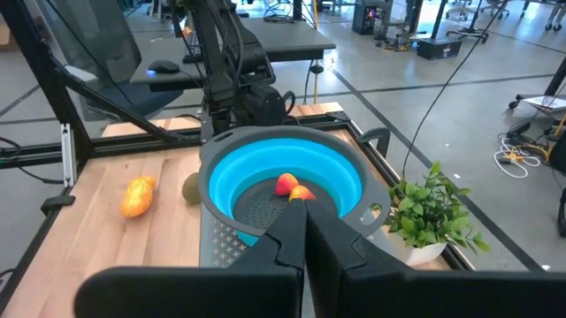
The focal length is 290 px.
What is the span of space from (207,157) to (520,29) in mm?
6887

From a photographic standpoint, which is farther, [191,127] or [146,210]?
[191,127]

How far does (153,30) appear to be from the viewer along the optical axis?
4308 mm

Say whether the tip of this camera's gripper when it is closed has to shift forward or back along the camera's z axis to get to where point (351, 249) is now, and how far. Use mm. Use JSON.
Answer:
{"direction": "back", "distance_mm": 43}

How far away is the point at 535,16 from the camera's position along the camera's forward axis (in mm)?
5582

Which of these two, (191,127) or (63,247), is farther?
(191,127)

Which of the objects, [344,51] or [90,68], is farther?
[344,51]

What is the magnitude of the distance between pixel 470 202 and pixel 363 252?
211.2 cm

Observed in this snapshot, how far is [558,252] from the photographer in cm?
149.7

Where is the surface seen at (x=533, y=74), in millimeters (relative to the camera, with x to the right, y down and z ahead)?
(3155, -1067, 3525)

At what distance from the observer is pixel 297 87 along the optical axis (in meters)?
3.259

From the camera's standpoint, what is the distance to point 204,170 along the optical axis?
341mm

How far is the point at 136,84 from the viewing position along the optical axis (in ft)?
3.370

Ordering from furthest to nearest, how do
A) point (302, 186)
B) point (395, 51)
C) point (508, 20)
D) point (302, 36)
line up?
point (508, 20) > point (395, 51) > point (302, 36) > point (302, 186)

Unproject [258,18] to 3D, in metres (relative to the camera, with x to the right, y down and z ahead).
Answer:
(-0.113, -0.730, 1.470)

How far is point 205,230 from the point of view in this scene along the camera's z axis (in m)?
0.368

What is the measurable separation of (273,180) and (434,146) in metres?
2.272

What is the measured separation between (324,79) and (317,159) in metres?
3.243

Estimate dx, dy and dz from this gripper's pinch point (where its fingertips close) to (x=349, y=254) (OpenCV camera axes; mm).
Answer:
(5, 3, -45)

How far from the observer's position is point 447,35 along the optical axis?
438.5cm

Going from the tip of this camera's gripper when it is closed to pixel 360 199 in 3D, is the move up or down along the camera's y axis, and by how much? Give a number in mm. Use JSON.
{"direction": "down", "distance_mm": 23}

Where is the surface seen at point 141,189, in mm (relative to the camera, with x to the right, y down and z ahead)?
(-286, 60, 587)

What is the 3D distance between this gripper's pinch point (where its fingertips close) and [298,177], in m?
0.313

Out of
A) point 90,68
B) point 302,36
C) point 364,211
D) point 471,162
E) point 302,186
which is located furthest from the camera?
point 471,162

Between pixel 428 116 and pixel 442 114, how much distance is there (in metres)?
0.156

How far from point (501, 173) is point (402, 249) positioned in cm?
210.4

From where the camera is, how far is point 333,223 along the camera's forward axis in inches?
3.22
